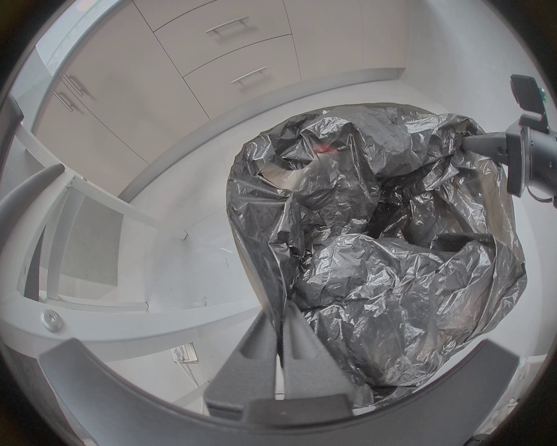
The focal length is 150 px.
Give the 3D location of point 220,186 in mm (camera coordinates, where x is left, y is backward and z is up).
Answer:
(213, -525, 138)

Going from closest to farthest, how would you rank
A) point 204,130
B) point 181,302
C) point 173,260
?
point 181,302 → point 173,260 → point 204,130

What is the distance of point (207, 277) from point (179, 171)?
559 millimetres

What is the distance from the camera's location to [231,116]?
61.1 centimetres

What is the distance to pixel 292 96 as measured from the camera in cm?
62.6

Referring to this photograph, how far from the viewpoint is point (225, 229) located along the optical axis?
45.0 cm

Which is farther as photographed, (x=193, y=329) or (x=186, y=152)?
(x=186, y=152)

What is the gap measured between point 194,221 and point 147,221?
0.567 feet

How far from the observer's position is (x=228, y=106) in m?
0.528

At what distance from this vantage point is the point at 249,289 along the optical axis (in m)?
0.369

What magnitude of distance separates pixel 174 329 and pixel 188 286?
38.9 centimetres

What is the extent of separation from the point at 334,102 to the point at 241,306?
34.14 inches

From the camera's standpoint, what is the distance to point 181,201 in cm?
55.4

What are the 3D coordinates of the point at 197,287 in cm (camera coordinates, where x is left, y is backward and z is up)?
(24.2, -39.9, -19.3)

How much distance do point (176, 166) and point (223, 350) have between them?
83.9cm

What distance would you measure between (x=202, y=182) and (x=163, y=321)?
1.897 feet

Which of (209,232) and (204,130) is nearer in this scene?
(209,232)

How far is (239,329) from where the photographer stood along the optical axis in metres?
0.327

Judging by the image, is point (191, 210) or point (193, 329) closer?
point (193, 329)

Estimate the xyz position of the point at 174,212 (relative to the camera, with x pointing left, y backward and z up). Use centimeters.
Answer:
(42.7, -54.2, 4.4)

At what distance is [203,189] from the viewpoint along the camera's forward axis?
1.783ft

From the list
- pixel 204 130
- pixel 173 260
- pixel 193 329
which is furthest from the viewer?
pixel 204 130

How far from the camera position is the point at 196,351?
320mm
